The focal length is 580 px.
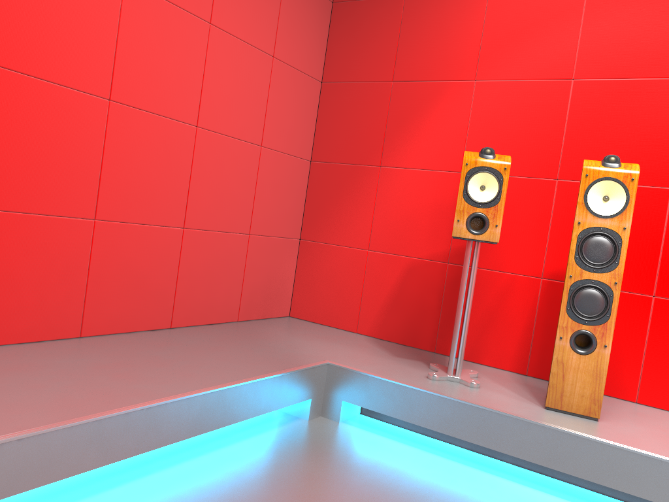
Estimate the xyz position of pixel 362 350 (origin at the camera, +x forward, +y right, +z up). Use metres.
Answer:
(2.99, 0.15, -0.51)

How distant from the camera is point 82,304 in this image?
7.96 ft

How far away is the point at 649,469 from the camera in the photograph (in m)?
1.95

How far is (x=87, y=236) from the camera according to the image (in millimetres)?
2399

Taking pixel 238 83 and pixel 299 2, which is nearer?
pixel 238 83

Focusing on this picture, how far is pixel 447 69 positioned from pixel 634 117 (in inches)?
39.4

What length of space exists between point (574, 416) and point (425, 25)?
223cm

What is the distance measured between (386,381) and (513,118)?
5.03 feet

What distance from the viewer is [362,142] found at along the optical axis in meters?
3.49

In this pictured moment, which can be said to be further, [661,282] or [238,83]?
[238,83]

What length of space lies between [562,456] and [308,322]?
182 cm

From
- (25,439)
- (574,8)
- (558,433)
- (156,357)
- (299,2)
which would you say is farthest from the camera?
(299,2)

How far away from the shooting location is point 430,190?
3245 millimetres

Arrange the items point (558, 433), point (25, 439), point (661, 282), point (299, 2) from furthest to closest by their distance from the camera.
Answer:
1. point (299, 2)
2. point (661, 282)
3. point (558, 433)
4. point (25, 439)

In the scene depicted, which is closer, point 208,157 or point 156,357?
point 156,357

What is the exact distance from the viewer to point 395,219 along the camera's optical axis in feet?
11.0

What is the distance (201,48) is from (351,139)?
1092 mm

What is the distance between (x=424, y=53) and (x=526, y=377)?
73.0 inches

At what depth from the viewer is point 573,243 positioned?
2.31 meters

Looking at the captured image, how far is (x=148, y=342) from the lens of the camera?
99.3 inches

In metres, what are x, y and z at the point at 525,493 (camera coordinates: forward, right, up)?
(2.11, 0.70, -0.88)

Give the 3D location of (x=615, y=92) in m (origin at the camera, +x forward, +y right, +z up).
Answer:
(2.77, 1.35, 0.76)

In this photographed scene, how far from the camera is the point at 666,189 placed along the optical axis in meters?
2.65
